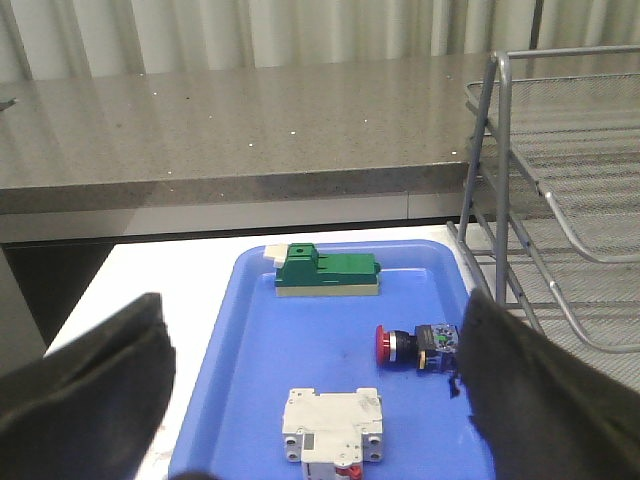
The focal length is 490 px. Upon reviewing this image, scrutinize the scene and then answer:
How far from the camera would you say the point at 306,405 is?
1.284ft

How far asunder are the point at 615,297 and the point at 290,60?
0.906 meters

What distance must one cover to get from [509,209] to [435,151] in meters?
0.248

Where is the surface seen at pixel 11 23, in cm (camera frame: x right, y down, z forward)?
(-74.2, -46.6, 118.3)

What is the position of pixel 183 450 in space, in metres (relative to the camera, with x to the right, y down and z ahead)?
(-0.104, 0.177, 0.376)

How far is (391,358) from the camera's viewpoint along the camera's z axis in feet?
1.487

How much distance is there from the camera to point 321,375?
46.2cm

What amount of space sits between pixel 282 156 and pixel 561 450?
64.2 cm

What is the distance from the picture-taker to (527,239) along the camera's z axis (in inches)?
16.10

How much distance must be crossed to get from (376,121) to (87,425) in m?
0.758

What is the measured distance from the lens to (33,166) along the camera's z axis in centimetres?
71.8

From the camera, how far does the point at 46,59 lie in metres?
1.200

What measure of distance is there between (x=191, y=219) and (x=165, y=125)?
24.6cm

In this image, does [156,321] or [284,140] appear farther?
[284,140]

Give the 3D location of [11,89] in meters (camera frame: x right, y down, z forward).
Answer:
(-0.722, -0.300, 1.154)

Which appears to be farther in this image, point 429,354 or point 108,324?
point 429,354

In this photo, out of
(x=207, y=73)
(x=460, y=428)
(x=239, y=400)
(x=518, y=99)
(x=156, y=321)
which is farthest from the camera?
(x=207, y=73)

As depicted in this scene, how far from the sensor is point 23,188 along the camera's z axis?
65.8 cm

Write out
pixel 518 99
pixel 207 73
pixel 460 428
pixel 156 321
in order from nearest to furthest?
pixel 156 321 < pixel 460 428 < pixel 518 99 < pixel 207 73

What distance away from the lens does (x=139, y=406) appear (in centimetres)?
9.1

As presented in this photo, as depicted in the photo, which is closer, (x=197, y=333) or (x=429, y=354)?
(x=429, y=354)

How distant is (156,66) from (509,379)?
123.0cm

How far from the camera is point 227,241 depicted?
0.686 metres
